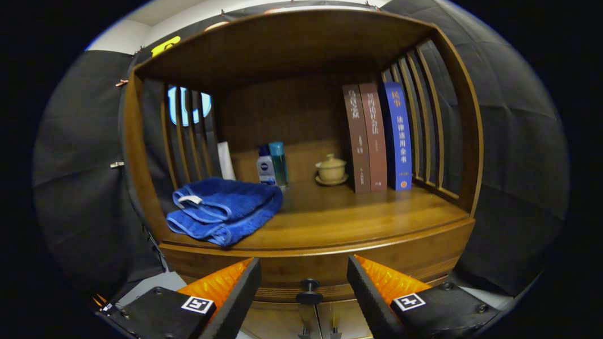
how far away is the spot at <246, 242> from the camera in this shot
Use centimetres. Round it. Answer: 24 cm.
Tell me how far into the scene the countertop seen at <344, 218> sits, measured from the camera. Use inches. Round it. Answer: 11 in.
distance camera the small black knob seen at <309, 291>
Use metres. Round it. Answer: 0.20 m.
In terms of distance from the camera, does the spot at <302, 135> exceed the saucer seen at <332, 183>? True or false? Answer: True.
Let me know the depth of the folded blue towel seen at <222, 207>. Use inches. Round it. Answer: 10 in.
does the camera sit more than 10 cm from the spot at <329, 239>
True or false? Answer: True.
